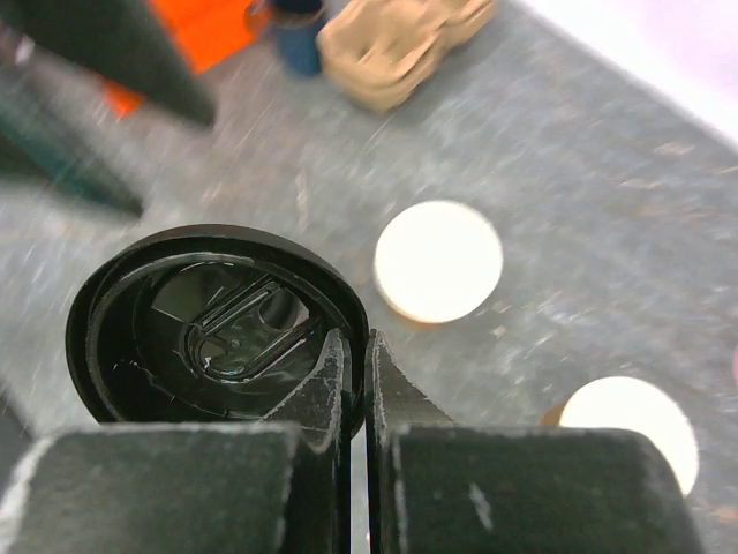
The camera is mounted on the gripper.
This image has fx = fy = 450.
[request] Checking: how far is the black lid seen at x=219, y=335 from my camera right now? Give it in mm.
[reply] 151 mm
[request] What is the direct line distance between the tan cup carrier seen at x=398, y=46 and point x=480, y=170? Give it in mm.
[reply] 160 mm
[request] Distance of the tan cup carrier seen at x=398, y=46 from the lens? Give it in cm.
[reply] 48.3 cm
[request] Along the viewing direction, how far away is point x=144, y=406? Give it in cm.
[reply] 14.9 cm
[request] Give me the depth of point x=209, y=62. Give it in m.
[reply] 0.518 m
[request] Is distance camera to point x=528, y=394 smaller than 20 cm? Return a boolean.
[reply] False
